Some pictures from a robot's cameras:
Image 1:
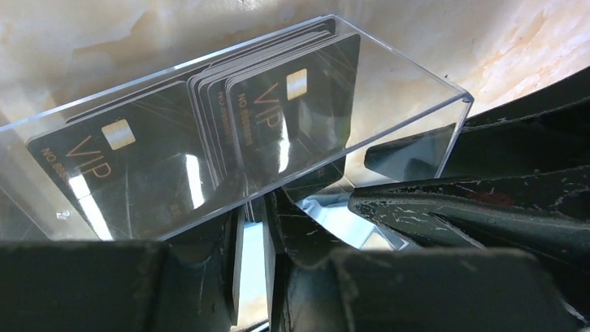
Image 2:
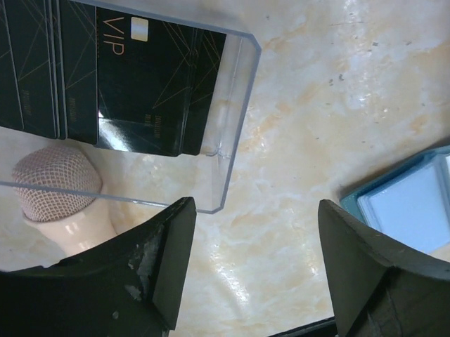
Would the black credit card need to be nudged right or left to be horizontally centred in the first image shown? right
